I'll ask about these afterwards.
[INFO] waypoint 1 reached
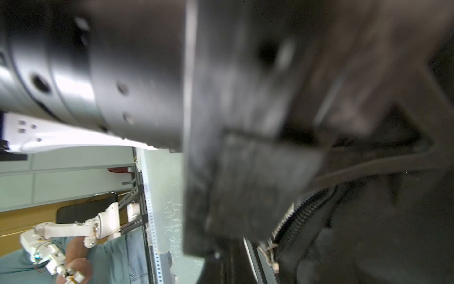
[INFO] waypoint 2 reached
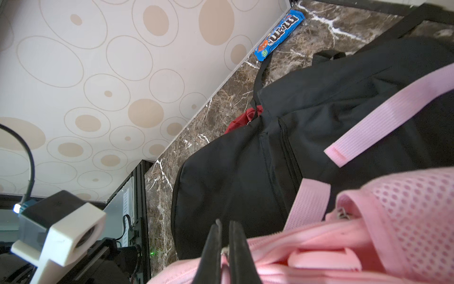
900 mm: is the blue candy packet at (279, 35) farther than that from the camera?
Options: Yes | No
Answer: No
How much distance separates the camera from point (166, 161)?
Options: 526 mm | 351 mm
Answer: 526 mm
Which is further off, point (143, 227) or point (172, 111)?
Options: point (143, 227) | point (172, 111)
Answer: point (172, 111)
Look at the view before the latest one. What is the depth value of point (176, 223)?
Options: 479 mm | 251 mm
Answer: 479 mm
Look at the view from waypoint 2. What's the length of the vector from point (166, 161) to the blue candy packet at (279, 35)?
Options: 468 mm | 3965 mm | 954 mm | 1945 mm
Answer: 468 mm
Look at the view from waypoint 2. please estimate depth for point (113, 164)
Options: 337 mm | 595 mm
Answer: 595 mm
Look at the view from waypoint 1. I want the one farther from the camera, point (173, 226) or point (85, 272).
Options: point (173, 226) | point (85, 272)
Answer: point (85, 272)
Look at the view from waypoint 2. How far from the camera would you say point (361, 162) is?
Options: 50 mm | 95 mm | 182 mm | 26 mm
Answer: 182 mm
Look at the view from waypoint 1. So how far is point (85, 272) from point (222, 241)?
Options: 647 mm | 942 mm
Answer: 942 mm
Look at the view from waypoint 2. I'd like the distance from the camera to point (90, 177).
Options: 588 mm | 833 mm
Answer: 588 mm
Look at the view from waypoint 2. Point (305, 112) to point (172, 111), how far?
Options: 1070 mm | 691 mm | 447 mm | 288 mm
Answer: 447 mm
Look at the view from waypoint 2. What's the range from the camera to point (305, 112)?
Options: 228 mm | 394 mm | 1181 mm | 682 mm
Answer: 228 mm
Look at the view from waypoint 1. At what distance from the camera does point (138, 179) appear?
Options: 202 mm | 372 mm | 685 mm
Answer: 685 mm
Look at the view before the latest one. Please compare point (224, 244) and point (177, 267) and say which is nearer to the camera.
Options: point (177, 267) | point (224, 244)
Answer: point (224, 244)
